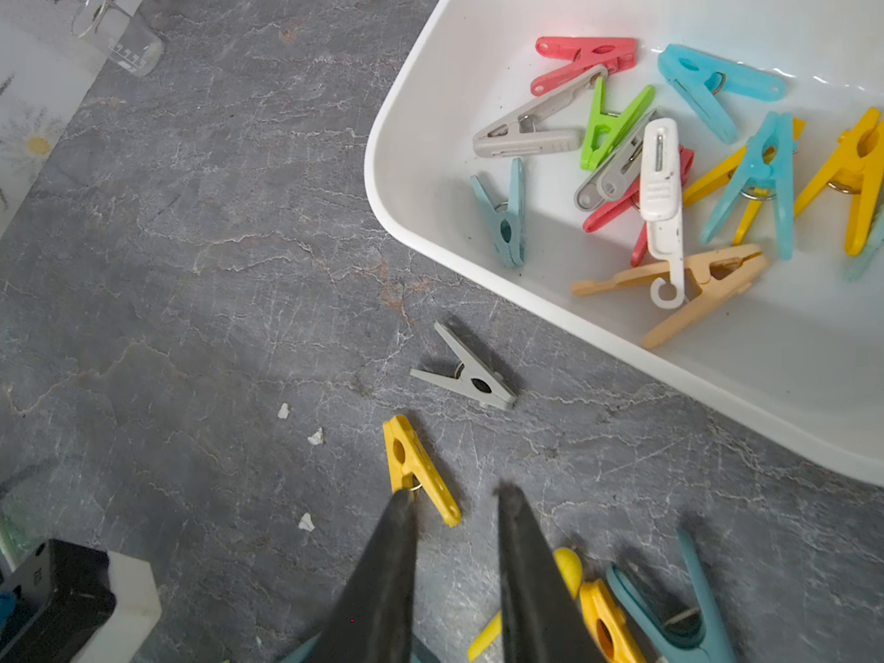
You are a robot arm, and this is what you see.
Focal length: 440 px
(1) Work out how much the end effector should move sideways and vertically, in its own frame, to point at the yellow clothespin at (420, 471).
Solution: left 14 mm and down 89 mm
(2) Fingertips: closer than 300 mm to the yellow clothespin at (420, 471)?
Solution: yes
